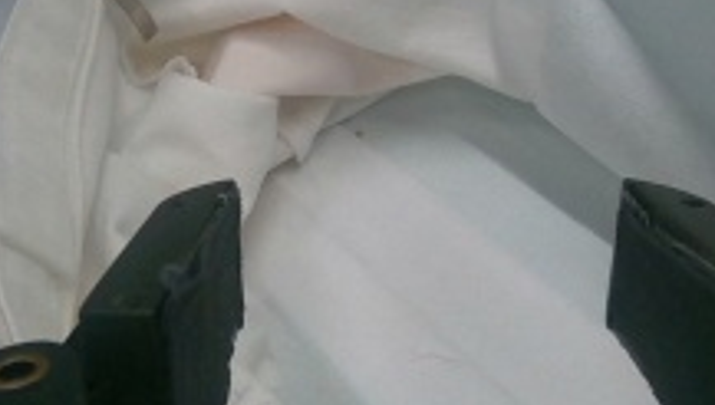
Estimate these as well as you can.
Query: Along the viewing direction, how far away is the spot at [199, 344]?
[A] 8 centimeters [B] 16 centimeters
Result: [A]
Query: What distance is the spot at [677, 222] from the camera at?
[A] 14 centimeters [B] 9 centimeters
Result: [B]
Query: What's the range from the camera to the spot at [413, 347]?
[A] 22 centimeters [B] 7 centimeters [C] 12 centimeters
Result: [A]
